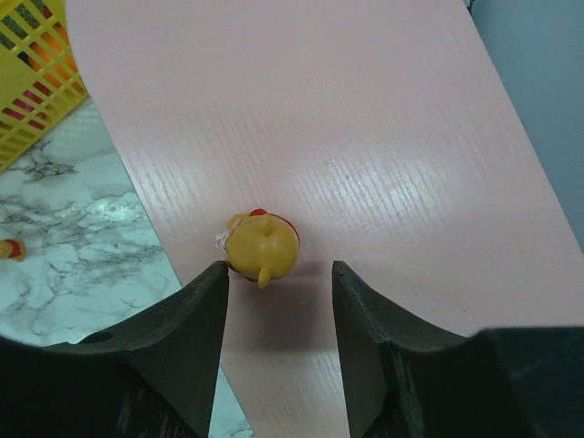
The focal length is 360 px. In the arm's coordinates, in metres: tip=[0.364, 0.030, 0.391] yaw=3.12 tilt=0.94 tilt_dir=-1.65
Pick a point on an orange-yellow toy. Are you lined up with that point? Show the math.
Orange-yellow toy: pixel (260, 242)
Where the gripper would land, going straight down: (279, 268)
Offset right in the image ≈ -0.008 m
Offset up in the image ≈ 0.011 m
Image right, in the arm's axes = (cos(yaw), sin(yaw)) = (cos(3.12), sin(3.12)) = (-1.000, 0.022)
Image up, in the arm's axes = (-sin(yaw), cos(yaw)) = (-0.022, -1.000)
Move = offset right × image right + offset up × image up = -0.008 × (-1.000, 0.022) + 0.011 × (-0.022, -1.000) = (0.008, -0.011) m
New position = tip + move = (0.364, 0.030) + (0.008, -0.011) = (0.372, 0.019) m
Length of the move = √(0.008² + (-0.011)²) = 0.014 m
Lined up (within 0.02 m)? 0.014 < 0.02, so yes
